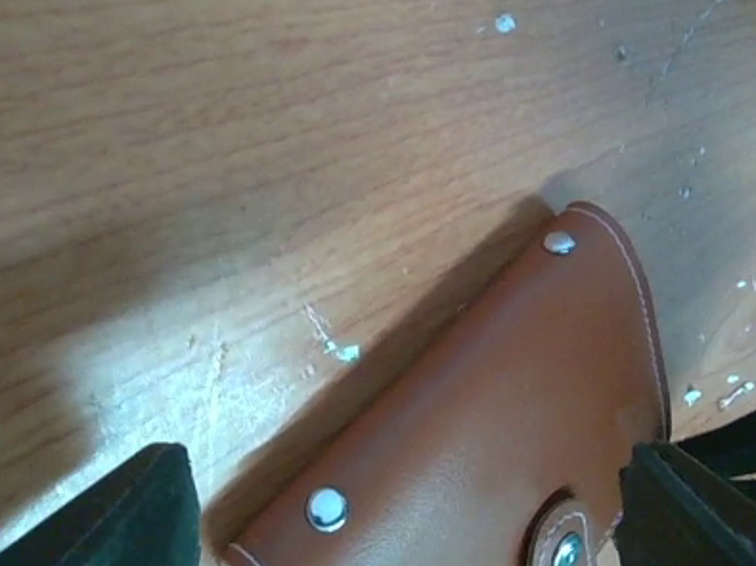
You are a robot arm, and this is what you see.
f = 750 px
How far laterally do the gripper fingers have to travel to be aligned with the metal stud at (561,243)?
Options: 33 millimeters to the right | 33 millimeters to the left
33 millimeters to the right
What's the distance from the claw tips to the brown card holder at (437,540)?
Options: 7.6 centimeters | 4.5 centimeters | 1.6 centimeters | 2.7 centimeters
4.5 centimeters
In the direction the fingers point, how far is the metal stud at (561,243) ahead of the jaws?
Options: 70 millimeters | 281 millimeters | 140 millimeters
70 millimeters
